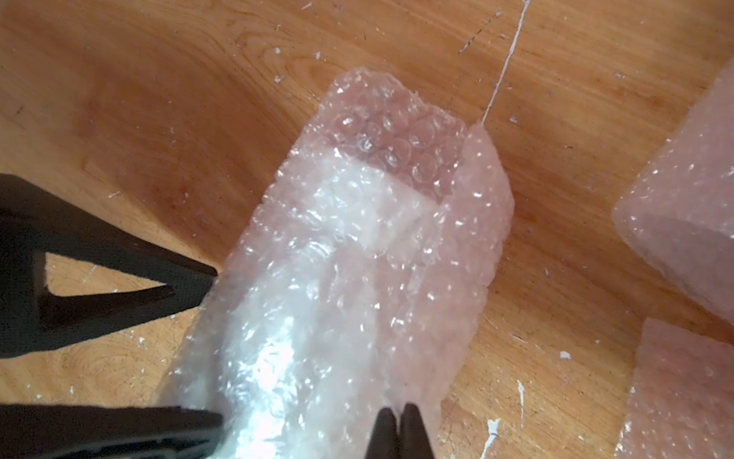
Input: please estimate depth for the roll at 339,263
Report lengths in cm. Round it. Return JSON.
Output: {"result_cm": 14}
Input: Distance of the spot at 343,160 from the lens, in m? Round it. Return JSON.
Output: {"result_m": 0.15}
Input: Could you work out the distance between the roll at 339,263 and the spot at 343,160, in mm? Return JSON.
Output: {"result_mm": 37}
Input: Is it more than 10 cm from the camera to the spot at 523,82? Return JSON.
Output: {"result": true}
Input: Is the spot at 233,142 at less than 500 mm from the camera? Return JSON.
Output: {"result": true}
